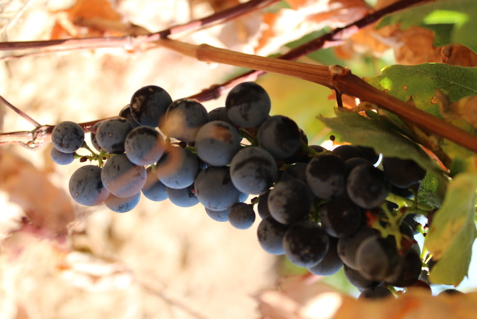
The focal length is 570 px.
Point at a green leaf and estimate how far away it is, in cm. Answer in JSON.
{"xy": [377, 137], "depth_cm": 17.3}
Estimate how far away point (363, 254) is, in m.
0.163
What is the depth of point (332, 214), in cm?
17.2
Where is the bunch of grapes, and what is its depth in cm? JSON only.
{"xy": [261, 167], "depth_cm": 17.6}
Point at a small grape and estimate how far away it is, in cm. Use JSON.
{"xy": [253, 170], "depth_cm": 17.5}
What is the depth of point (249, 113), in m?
0.185
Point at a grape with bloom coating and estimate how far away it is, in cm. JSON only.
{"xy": [67, 136], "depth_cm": 20.0}
